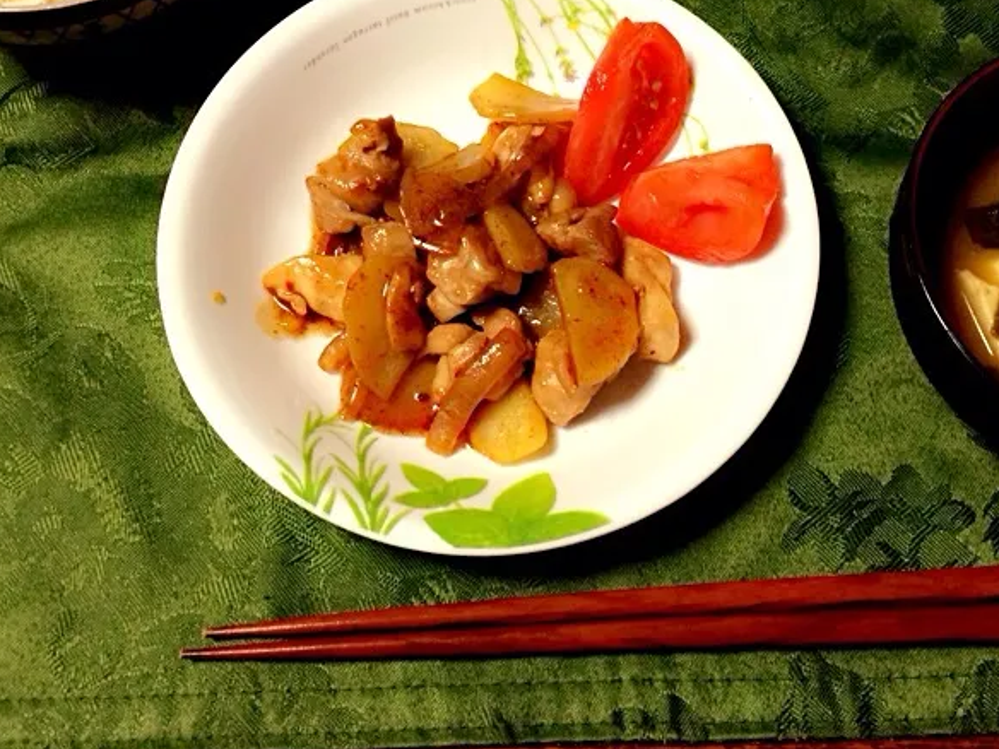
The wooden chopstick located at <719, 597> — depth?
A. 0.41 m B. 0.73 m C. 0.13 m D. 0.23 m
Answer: A
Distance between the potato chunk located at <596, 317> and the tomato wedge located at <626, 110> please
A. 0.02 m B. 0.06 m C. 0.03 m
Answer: B
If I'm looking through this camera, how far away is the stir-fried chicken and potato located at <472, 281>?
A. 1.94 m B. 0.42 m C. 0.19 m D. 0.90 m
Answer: B
